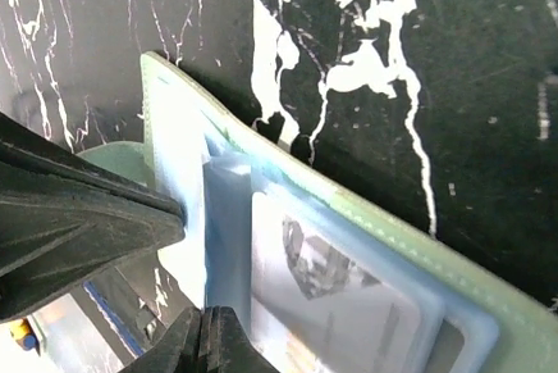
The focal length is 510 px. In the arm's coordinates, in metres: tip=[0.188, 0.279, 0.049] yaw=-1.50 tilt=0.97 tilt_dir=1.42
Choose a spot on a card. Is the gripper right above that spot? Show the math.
Card: pixel (228, 232)
Spot straight below the gripper: (245, 291)
Gap right in the image: about -0.009 m
Gap up in the image: about 0.018 m
Image right, in the arm's axes = (cos(yaw), sin(yaw)) = (cos(-1.50), sin(-1.50)) = (0.071, -0.997)
Image up, in the arm's axes = (-sin(yaw), cos(yaw)) = (0.997, 0.071)
Move = gap right * image right + gap up * image up = -0.009 * (0.071, -0.997) + 0.018 * (0.997, 0.071) = (0.017, 0.010) m
New position = tip + move = (0.188, 0.279) + (0.017, 0.010) = (0.205, 0.289) m
Distance to move = sqrt(0.017^2 + 0.010^2) = 0.01972 m
Lined up (within 0.02 m)? 0.01972 < 0.02, so yes
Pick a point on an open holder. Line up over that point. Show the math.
Open holder: pixel (397, 315)
Spot straight below the gripper: (245, 291)
Gap right in the image: about 0.046 m
Gap up in the image: about 0.025 m, ignoring height (the point only appears below the landing spot because of the viewpoint)
Image right, in the arm's axes = (cos(yaw), sin(yaw)) = (cos(-1.50), sin(-1.50)) = (0.071, -0.997)
Image up, in the arm's axes = (-sin(yaw), cos(yaw)) = (0.997, 0.071)
Move = gap right * image right + gap up * image up = 0.046 * (0.071, -0.997) + 0.025 * (0.997, 0.071) = (0.028, -0.044) m
New position = tip + move = (0.188, 0.279) + (0.028, -0.044) = (0.216, 0.235) m
Distance to move = sqrt(0.028^2 + (-0.044)^2) = 0.052 m
Lined up before the move (within 0.02 m)? 0.052 >= 0.02, so no
